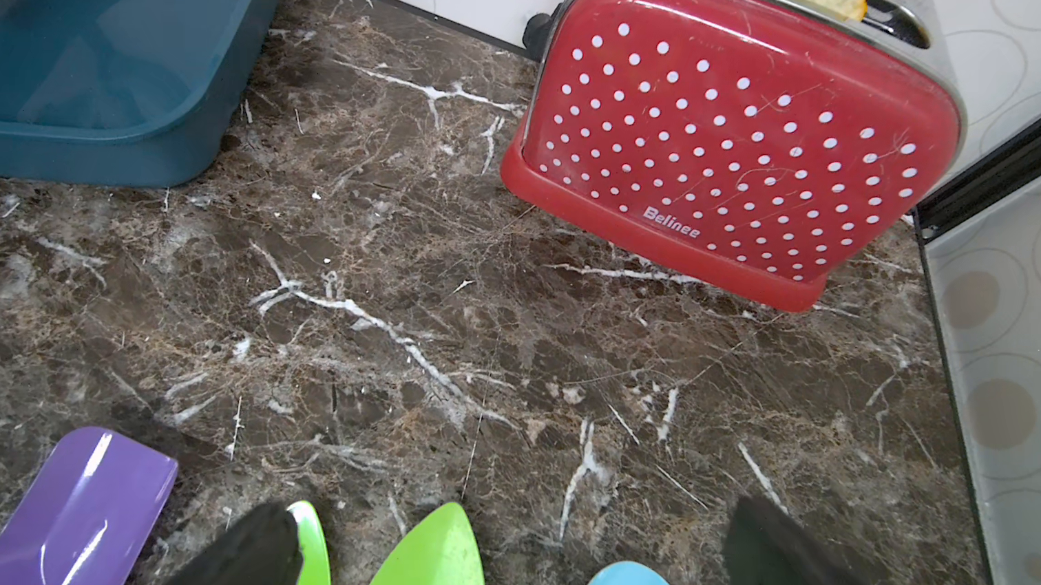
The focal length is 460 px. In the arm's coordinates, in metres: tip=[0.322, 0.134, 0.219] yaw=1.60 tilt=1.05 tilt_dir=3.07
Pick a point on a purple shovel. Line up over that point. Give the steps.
Purple shovel: pixel (72, 539)
Spot straight below the gripper: (453, 558)
Gap right in the image ≈ -0.192 m
Gap up in the image ≈ 0.005 m
Image right, in the arm's axes = (cos(yaw), sin(yaw)) = (cos(1.60), sin(1.60)) = (-0.029, 1.000)
Image up, in the arm's axes = (-sin(yaw), cos(yaw)) = (-1.000, -0.029)
Move = gap right · image right + gap up · image up = -0.192 · (-0.029, 1.000) + 0.005 · (-1.000, -0.029) = (0.001, -0.192) m
New position = tip + move = (0.322, 0.134) + (0.001, -0.192) = (0.323, -0.058) m
Distance to move = √(0.001² + (-0.192)²) = 0.192 m
Lined up before moving (within 0.02 m)? 0.192 ≥ 0.02, so no
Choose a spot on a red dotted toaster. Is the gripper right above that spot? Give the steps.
Red dotted toaster: pixel (738, 129)
Spot straight below the gripper: (453, 558)
Gap right in the image ≈ 0.145 m
Gap up in the image ≈ 0.203 m
Image right, in the arm's axes = (cos(yaw), sin(yaw)) = (cos(1.60), sin(1.60)) = (-0.029, 1.000)
Image up, in the arm's axes = (-sin(yaw), cos(yaw)) = (-1.000, -0.029)
Move = gap right · image right + gap up · image up = 0.145 · (-0.029, 1.000) + 0.203 · (-1.000, -0.029) = (-0.207, 0.139) m
New position = tip + move = (0.322, 0.134) + (-0.207, 0.139) = (0.115, 0.273) m
Distance to move = √((-0.207)² + 0.139²) = 0.249 m
Lined up (within 0.02 m)? 0.249 ≥ 0.02, so no
